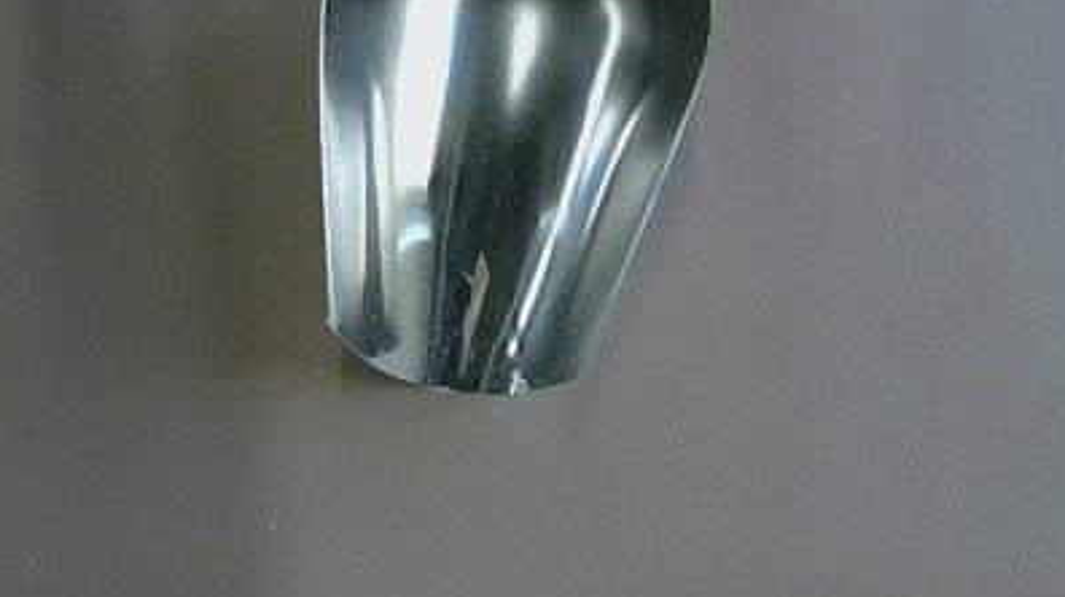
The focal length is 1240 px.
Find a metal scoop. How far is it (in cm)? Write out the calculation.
Pixel: (504, 127)
Edge pixels: (321, 32), (708, 32)
Apparent span = 708 - 321 = 387 px
Actual span ~ 9.5 cm
Depth = focal length * actual span / apparent span = 1240 * 9.5 / 387 = 30.4 cm
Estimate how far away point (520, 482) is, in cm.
34.4
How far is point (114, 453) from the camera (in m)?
0.343
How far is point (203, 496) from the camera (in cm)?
34.3
